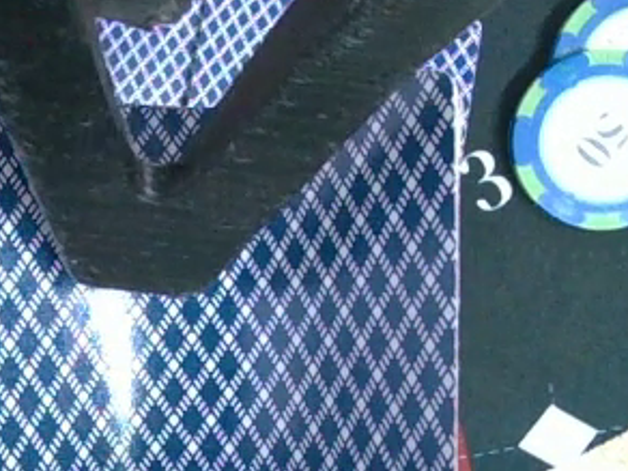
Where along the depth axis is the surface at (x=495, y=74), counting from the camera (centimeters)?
About 20.1 cm.
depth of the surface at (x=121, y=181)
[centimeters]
About 7.3 cm.
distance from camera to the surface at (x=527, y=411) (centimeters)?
About 19.7 cm.
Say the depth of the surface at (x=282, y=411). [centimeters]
About 9.0 cm.
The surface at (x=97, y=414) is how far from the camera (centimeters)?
About 8.8 cm.
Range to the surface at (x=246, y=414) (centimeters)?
About 9.0 cm.
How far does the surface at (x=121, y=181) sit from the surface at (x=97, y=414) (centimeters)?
About 2.9 cm.
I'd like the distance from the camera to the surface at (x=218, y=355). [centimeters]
About 9.0 cm.
